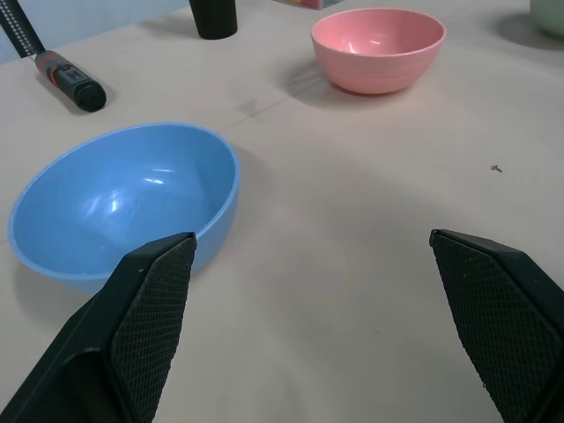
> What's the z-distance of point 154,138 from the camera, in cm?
The depth of point 154,138 is 27.2 centimeters.
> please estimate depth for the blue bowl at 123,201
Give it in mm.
The blue bowl at 123,201 appears at a camera distance of 272 millimeters.
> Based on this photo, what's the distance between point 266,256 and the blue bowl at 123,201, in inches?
distance from point 266,256 to the blue bowl at 123,201 is roughly 4.9 inches
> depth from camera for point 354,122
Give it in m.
The camera sees point 354,122 at a depth of 0.342 meters.
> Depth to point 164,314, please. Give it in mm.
The camera sees point 164,314 at a depth of 76 millimeters.
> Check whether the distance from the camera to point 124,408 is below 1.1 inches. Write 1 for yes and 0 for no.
0
